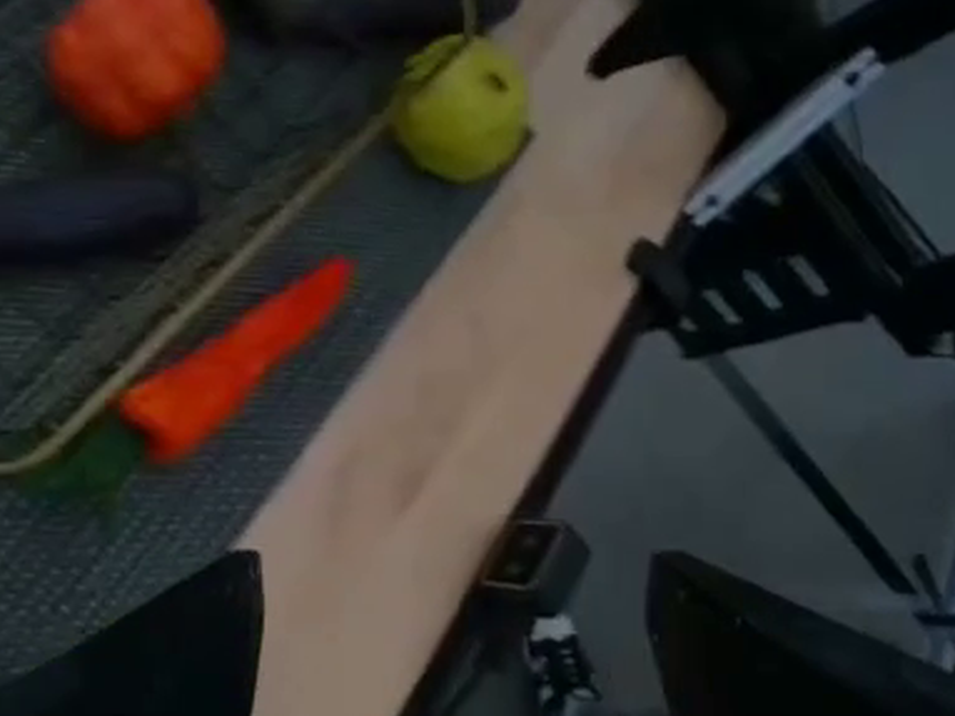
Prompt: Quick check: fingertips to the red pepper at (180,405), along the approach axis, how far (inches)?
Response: 9.5 inches or so.

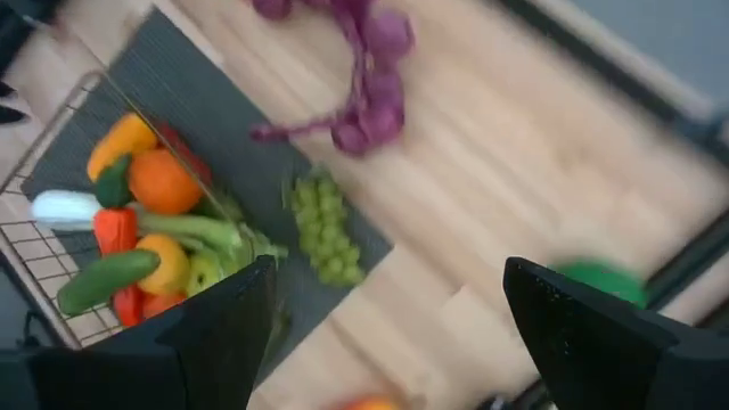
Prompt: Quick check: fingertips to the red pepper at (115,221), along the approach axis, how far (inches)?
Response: 10.1 inches or so.

